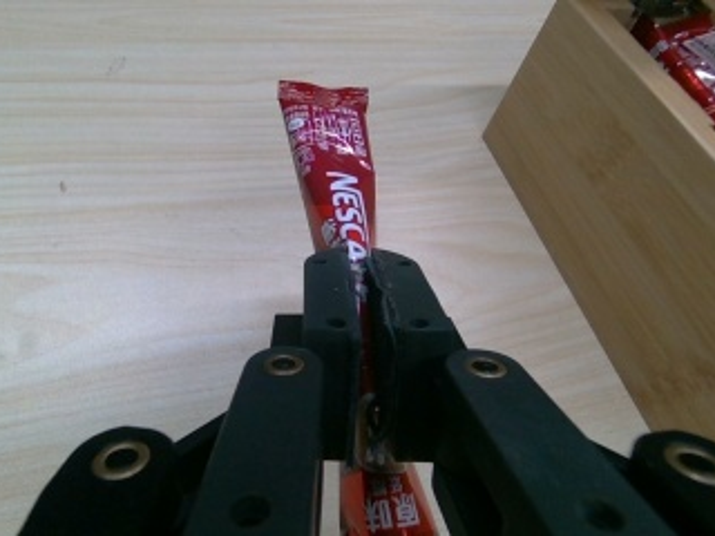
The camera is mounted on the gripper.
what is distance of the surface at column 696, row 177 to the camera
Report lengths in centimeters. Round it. 15 centimeters
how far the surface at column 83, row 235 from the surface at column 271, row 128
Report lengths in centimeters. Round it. 10 centimeters
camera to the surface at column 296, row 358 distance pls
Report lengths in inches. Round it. 3 inches
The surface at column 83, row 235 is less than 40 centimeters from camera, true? Yes
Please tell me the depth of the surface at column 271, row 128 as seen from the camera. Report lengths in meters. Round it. 0.23 meters
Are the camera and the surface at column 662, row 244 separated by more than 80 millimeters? Yes
